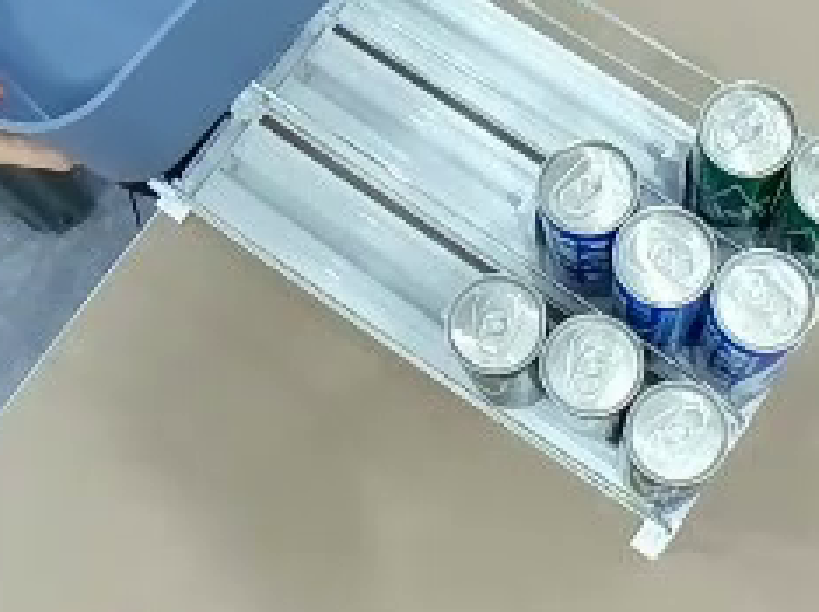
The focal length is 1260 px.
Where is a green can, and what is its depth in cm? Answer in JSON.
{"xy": [743, 138], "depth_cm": 62.4}
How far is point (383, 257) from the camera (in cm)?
76.6
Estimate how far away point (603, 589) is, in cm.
70.9
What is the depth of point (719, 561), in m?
0.71
